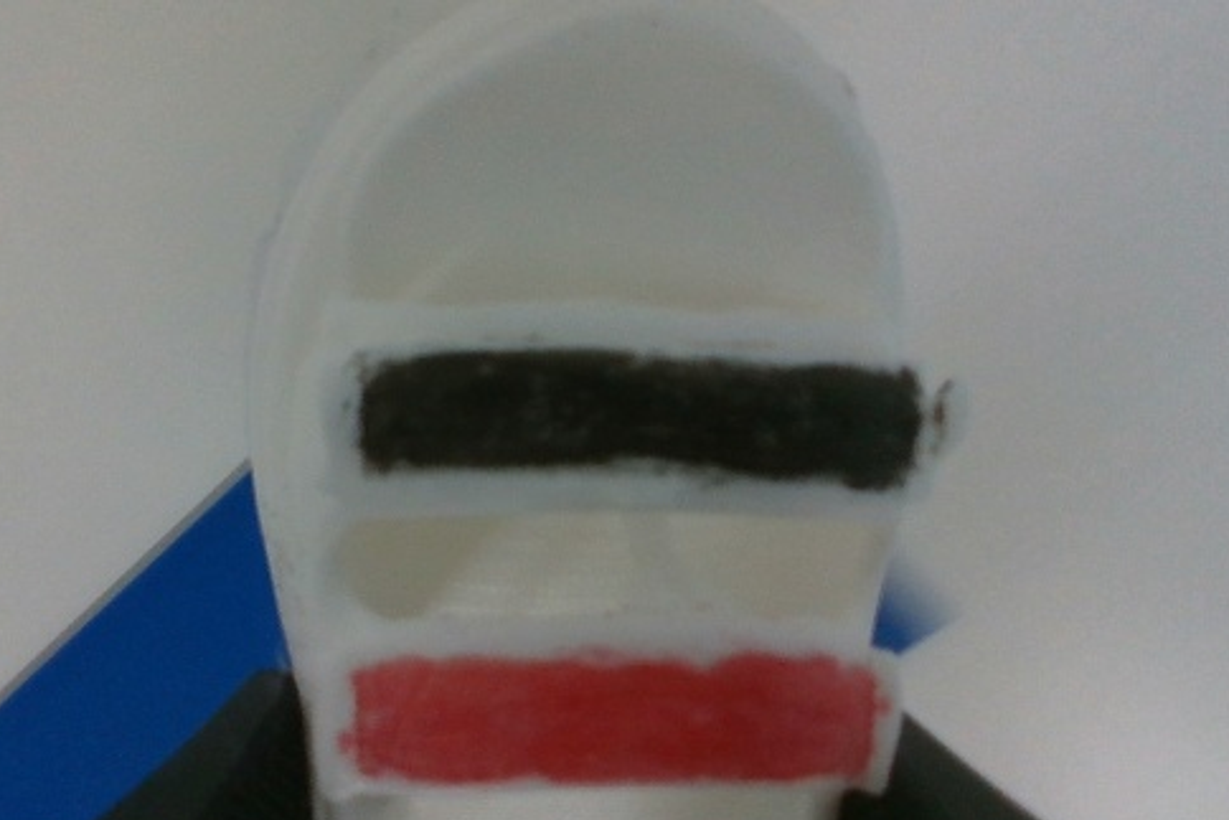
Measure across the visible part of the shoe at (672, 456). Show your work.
Physical span ≈ 11.6 cm
Edges: (252, 456), (933, 456)
Apparent span = 933 − 252 = 681 px
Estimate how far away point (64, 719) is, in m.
0.221
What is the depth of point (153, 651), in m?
0.215
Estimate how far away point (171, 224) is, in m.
0.192
